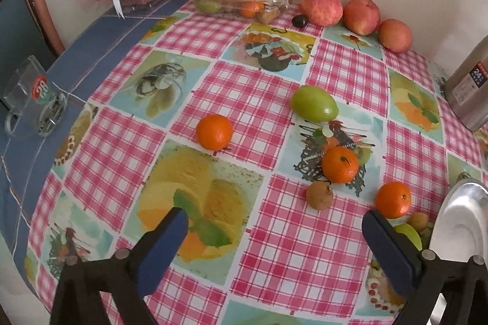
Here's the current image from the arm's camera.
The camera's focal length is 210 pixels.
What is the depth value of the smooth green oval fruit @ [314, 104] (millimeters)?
roughly 211 mm

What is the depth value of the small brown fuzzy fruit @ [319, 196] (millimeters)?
roughly 178 mm

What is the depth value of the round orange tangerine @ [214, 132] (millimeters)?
roughly 187 mm

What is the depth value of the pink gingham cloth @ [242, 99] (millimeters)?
roughly 239 mm

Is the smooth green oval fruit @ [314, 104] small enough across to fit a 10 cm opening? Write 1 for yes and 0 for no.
1

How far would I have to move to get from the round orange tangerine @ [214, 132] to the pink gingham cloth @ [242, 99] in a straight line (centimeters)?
roughly 7.0 cm

